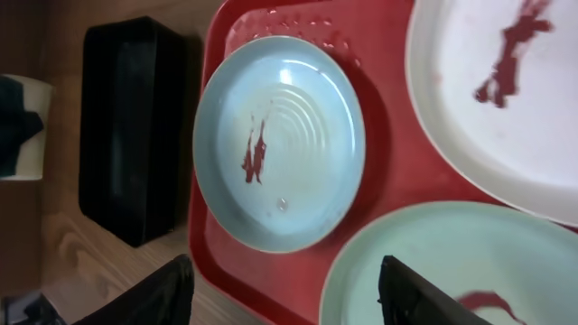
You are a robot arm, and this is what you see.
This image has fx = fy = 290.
how should u move the fingers to reach the tray seen at (298,280) (side, height, depth)
(in centimeters) Answer in a sentence. The fingertips will meet the tray seen at (298,280) after a gripper-frame move of 1.0 centimetres to the right, 13.5 centimetres down and 12.3 centimetres forward.
sideways offset the white cup seen at (19,126) vs gripper
(in centimeters) Answer in a sentence. To line the gripper up with the white cup seen at (19,126), it needs to move 22.3 centimetres to the left.
Given the gripper's current pointing direction, how far ahead of the fingertips is the white cup seen at (19,126)? (in centimeters) Answer in a sentence. The gripper's remaining advance to be level with the white cup seen at (19,126) is 15.8 centimetres.
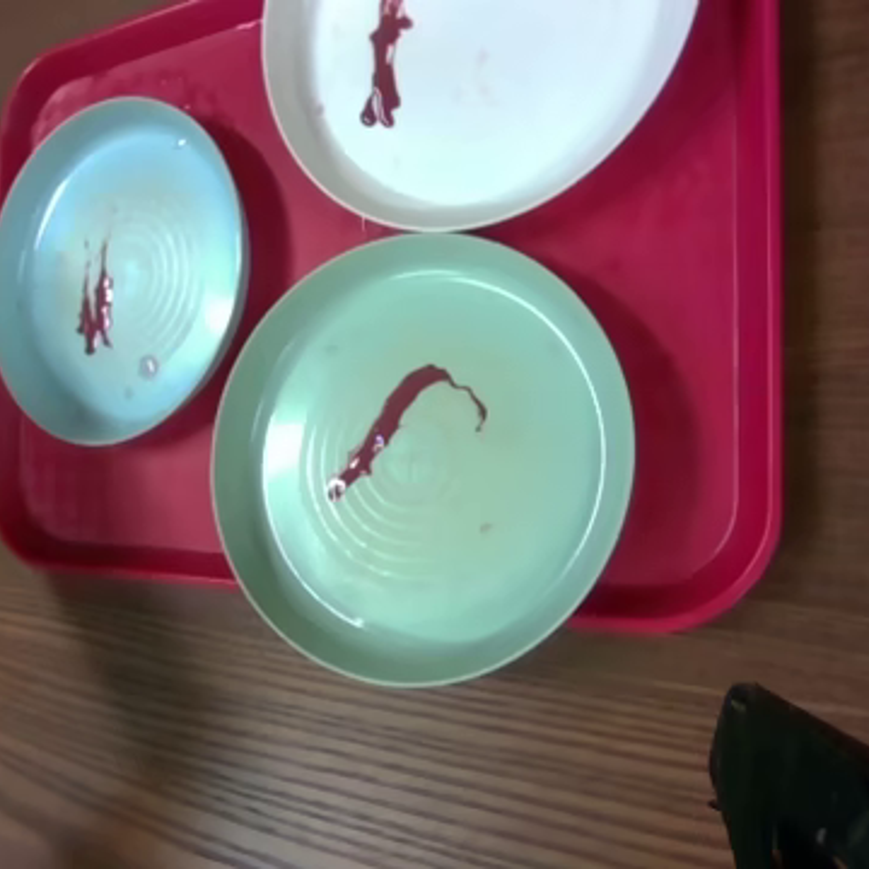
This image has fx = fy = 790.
sideways offset the red tray seen at (708,517) vs gripper
(in centimeters) Answer in a sentence. To line the gripper up with the red tray seen at (708,517), it needs to move 13.7 centimetres to the right.
Given the gripper's current pointing direction, how far ahead of the fingertips is the pale green plate seen at (423,455)? (in centimeters) Answer in a sentence. The gripper's remaining advance to be level with the pale green plate seen at (423,455) is 22.7 centimetres.
